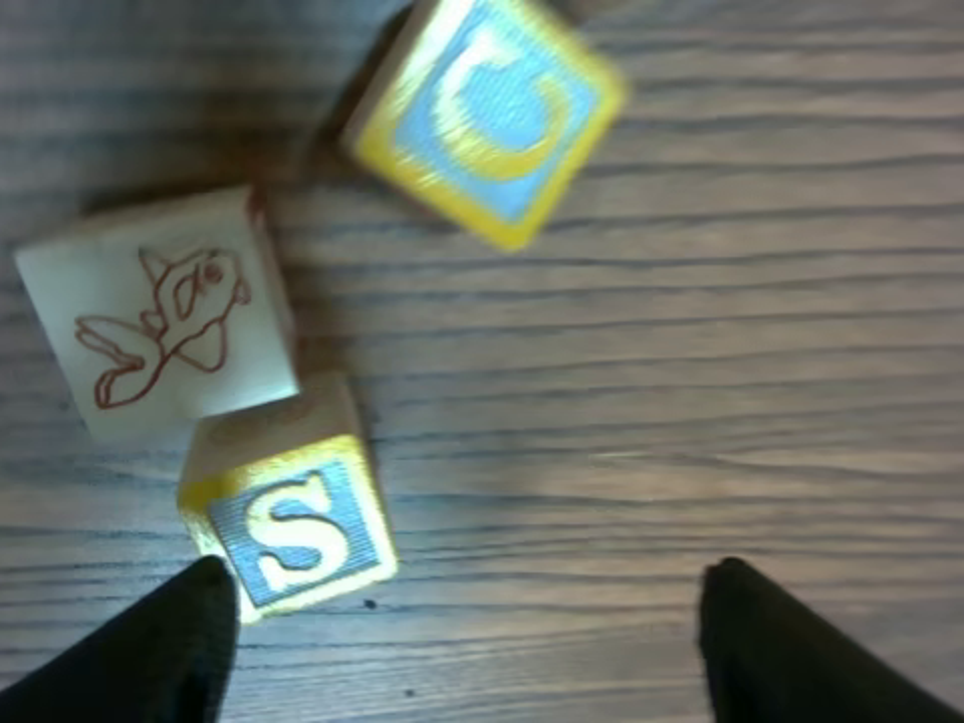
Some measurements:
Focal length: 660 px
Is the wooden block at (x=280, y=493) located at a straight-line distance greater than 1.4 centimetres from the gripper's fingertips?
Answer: yes
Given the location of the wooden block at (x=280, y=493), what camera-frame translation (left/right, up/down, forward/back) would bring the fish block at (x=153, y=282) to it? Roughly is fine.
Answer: right 1 centimetre, down 3 centimetres and forward 2 centimetres
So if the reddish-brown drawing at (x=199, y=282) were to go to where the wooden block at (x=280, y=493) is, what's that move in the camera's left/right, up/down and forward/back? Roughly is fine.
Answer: right 1 centimetre, down 3 centimetres and forward 1 centimetre
